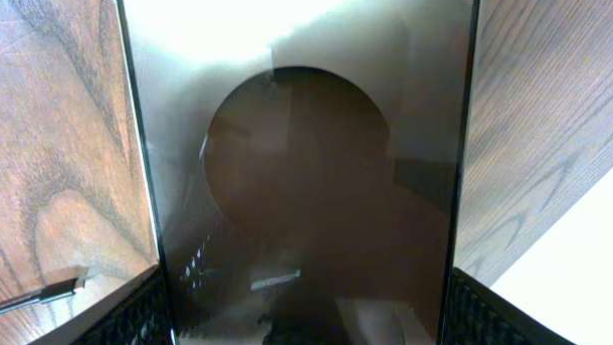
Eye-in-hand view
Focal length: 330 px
Looking at this photo, what's the depth of the point at 311,189? Reply in plain English.
Looks like 78 mm.

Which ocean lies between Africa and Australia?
The Indian Ocean

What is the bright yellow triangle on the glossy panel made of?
There's no yellow triangle; it's a dark circle

How far does the camera sit from the point at 208,174? Reply in plain English.
Looks like 79 mm.

what depth is the point at 282,26 at
Reply in plain English.
Roughly 71 mm from the viewpoint.

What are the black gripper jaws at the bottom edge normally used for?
Gripping and holding objects

From the camera's viewpoint, is the point at 612,125 closer in than the point at 433,261? Return a boolean.
false

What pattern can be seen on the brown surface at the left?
Wood grain

